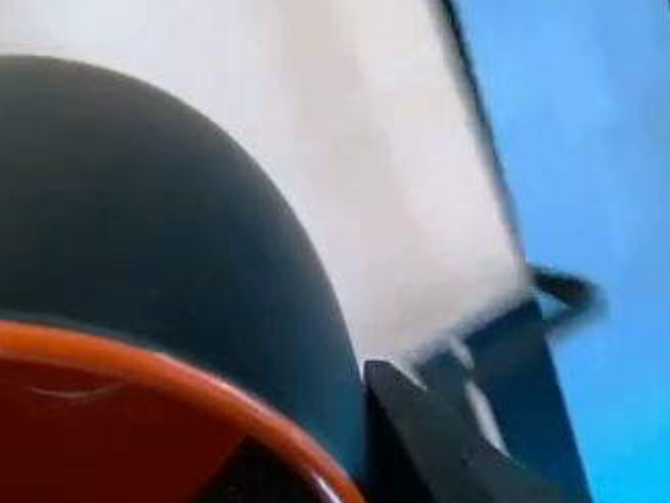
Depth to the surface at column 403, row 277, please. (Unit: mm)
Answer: About 394 millimeters
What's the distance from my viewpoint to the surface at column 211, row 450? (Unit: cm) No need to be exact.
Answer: About 13 centimeters
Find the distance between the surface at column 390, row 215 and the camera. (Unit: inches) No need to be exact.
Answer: About 15 inches
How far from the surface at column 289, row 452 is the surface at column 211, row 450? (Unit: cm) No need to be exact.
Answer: About 7 centimeters
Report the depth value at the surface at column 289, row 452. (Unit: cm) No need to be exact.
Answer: About 7 centimeters
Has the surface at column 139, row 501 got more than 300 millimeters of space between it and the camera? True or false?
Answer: False
